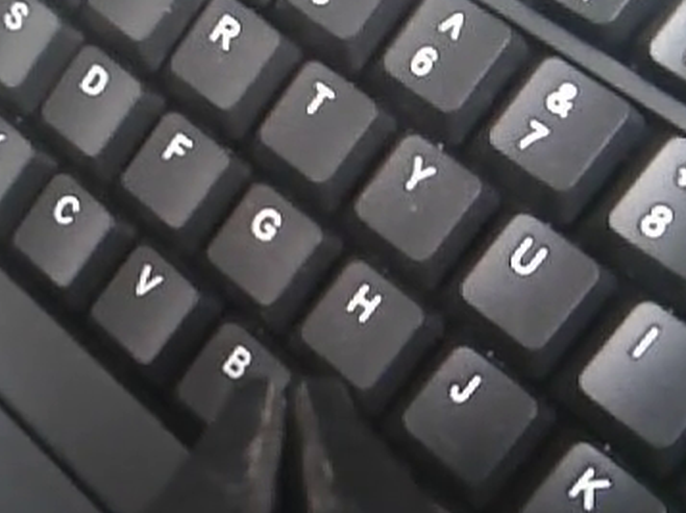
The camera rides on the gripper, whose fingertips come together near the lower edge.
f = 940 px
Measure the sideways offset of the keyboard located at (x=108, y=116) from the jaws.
left by 1.1 in
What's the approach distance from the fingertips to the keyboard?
1.9 in
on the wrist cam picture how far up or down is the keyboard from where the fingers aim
up by 1.5 in
